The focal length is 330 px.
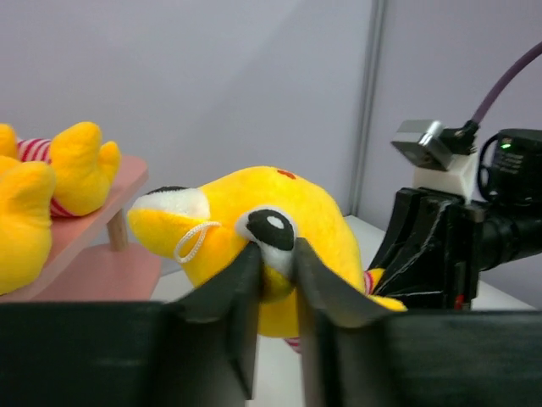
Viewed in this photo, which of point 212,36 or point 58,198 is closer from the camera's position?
point 58,198

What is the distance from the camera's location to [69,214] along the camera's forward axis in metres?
0.320

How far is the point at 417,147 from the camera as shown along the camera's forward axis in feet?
0.853

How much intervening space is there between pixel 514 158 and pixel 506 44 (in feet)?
2.022

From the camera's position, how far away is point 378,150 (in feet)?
3.507

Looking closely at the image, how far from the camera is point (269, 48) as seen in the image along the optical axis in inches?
31.81

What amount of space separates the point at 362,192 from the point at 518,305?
55.6cm

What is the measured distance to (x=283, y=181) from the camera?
17.2cm

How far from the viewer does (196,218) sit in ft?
0.515

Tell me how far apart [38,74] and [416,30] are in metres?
0.879

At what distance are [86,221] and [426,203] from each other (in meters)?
0.314

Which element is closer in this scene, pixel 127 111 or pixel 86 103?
pixel 86 103

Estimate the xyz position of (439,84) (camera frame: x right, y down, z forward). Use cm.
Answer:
(42.8, -31.1, 85.2)

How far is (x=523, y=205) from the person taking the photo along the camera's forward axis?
0.281m

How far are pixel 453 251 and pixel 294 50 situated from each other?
73.7 cm

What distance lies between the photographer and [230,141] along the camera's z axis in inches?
32.84

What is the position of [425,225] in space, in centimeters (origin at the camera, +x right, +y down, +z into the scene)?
(11.8, 1.7, 26.0)

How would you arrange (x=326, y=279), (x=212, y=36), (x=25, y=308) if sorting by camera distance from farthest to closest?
(x=212, y=36), (x=326, y=279), (x=25, y=308)

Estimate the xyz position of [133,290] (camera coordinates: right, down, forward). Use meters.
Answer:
(-0.208, 0.126, 0.481)

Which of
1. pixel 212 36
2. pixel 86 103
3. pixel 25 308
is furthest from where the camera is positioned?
pixel 212 36

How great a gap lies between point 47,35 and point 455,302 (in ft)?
2.351

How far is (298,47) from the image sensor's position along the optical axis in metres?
0.852

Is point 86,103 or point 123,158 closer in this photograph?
point 123,158
